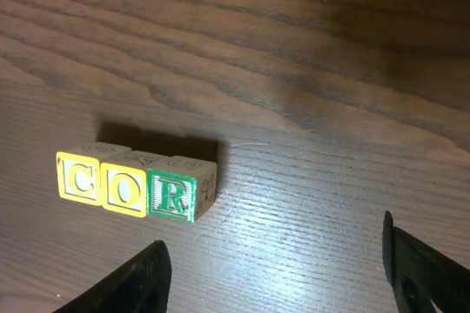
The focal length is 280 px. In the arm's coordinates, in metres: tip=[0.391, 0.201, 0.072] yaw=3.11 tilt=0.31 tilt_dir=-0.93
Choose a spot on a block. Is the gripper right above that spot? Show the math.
Block: pixel (80, 159)
Where the gripper would land: (294, 189)
Error right in the picture: about -0.121 m
Error up in the picture: about 0.019 m
Picture right, in the arm's axes = (cos(yaw), sin(yaw)) = (cos(3.11), sin(3.11)) = (-1.000, 0.032)
Picture up, in the arm's axes = (-sin(yaw), cos(yaw)) = (-0.032, -1.000)
Move = error right * picture right + error up * picture up = -0.121 * (-1.000, 0.032) + 0.019 * (-0.032, -1.000) = (0.120, -0.023) m
Target = tip + move = (0.391, 0.201) + (0.120, -0.023) = (0.511, 0.178) m
Length of the move = sqrt(0.120^2 + (-0.023)^2) = 0.122 m
Lined up (within 0.02 m)? 0.122 >= 0.02, so no
